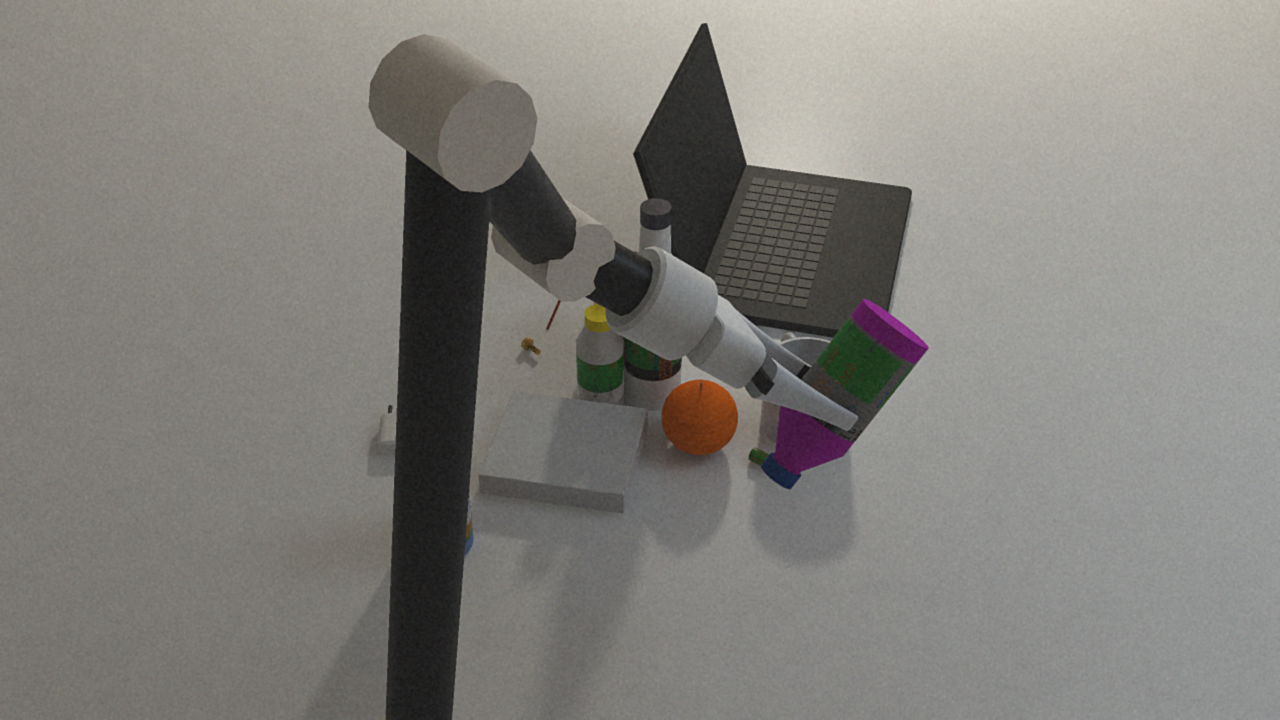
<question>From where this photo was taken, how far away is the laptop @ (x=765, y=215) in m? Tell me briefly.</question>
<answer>Close to 1.7 m.</answer>
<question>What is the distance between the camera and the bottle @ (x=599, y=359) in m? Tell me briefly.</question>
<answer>That's 1.4 m.</answer>
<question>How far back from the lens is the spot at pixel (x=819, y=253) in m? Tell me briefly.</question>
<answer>That's 1.6 m.</answer>
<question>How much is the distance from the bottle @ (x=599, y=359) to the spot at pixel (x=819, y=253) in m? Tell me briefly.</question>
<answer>approx 0.4 m</answer>
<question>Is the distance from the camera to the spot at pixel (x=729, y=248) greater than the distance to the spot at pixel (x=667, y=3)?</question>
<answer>no</answer>
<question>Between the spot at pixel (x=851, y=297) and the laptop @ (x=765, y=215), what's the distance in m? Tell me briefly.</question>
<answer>approx 0.2 m</answer>
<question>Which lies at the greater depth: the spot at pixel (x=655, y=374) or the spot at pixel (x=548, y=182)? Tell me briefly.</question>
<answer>The spot at pixel (x=655, y=374) lies farther out.</answer>
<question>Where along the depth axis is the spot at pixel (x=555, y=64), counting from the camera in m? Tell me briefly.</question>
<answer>2.0 m, roughly.</answer>
